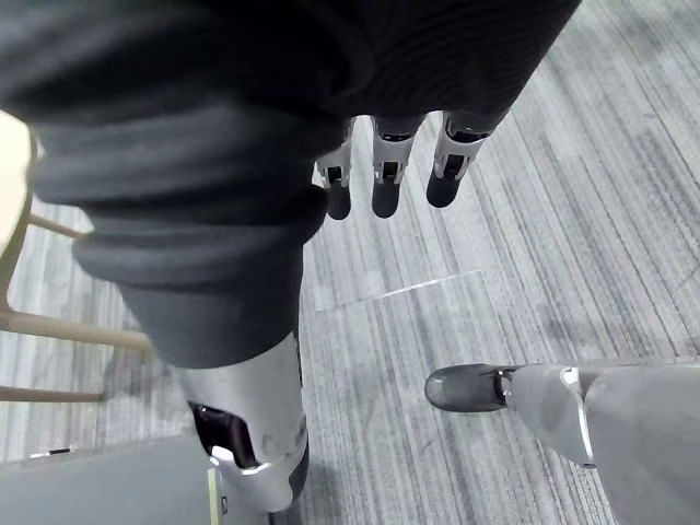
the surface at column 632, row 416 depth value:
147 mm
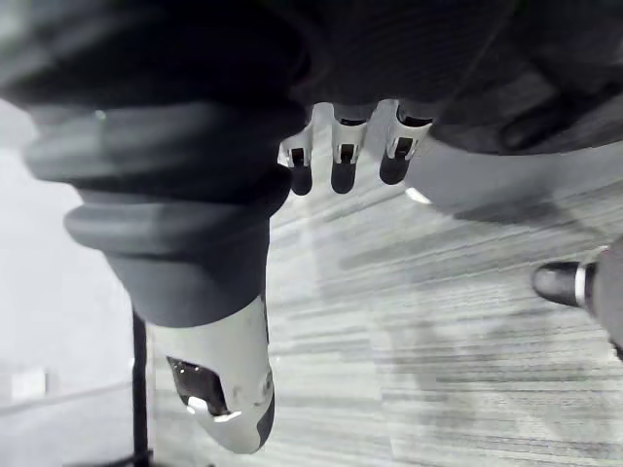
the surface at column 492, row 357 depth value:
495 mm
